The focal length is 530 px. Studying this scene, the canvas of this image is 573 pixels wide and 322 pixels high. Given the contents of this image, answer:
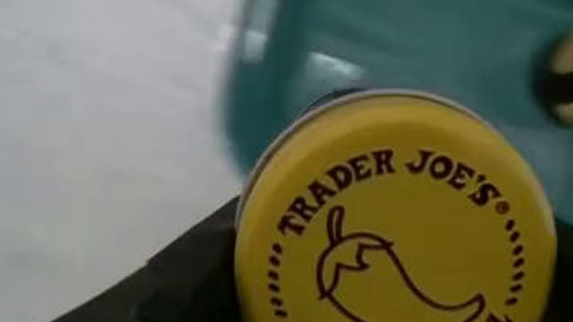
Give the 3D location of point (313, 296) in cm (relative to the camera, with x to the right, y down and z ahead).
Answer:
(0.4, 1.9, 7.6)

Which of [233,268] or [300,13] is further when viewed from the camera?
[300,13]

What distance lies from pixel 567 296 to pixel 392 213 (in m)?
0.03

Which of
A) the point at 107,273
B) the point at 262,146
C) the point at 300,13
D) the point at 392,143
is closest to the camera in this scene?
the point at 392,143

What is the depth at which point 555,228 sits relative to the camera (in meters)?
0.09

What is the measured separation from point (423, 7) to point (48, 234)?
23.0 cm

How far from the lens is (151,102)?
0.28 meters

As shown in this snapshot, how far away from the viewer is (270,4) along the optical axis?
0.21 meters

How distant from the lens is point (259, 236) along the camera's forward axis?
0.07m

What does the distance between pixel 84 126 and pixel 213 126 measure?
0.226 ft

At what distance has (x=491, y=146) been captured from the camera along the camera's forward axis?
0.07 m

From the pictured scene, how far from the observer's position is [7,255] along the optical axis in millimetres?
292

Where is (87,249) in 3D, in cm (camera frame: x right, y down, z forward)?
(-10.3, 4.6, 28.8)

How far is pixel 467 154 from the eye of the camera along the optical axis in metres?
0.07

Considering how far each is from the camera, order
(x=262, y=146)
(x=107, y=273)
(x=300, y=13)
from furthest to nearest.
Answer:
(x=107, y=273) → (x=300, y=13) → (x=262, y=146)

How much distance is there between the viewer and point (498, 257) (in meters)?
0.07

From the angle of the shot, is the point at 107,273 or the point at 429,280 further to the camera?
the point at 107,273

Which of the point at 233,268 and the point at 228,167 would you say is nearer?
the point at 233,268

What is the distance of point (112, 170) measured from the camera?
285mm

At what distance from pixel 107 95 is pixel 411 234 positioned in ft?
0.80

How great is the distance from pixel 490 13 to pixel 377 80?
0.07 meters

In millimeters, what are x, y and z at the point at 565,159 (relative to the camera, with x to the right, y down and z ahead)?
(141, -1, 255)

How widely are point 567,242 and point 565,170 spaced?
7.87 inches
